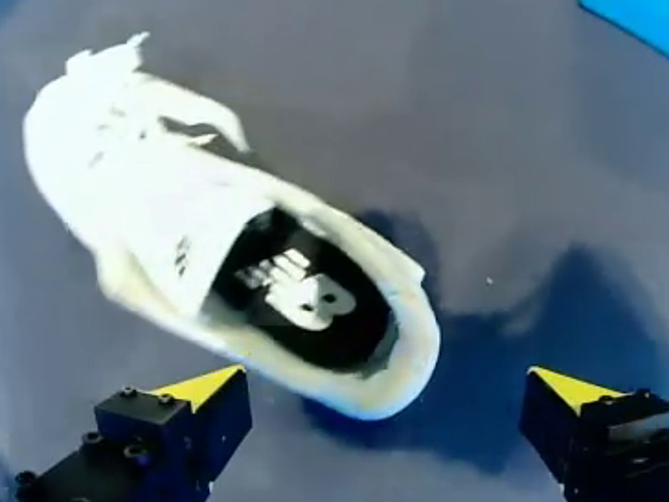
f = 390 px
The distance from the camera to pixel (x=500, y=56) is 0.233 meters.
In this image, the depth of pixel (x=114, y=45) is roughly 0.239 meters.
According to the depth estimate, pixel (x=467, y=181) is 0.235 meters from the camera.
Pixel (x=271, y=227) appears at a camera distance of 0.196 meters.
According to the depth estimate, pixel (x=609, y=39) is 0.230 meters from the camera.
